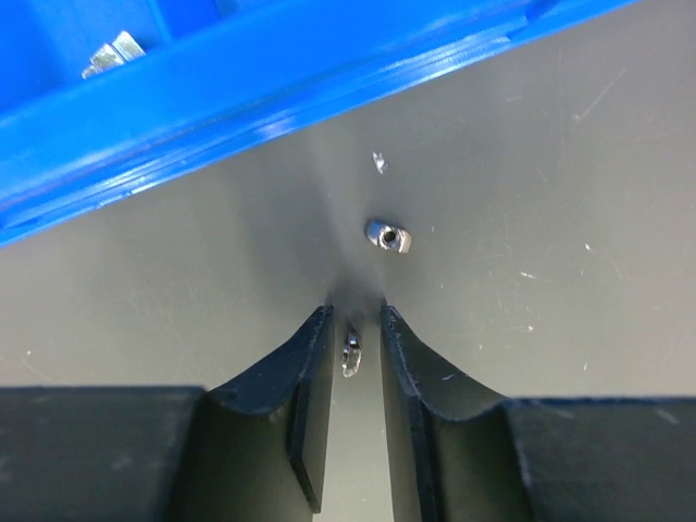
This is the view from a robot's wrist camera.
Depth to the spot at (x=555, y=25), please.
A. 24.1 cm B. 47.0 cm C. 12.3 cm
C.
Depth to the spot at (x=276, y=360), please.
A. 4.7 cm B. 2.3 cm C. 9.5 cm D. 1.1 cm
C.
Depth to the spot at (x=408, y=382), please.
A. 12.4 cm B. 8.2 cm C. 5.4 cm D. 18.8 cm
B.
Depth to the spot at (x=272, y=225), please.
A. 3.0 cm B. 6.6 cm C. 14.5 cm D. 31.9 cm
C.
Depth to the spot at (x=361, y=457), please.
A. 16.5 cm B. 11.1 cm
A.
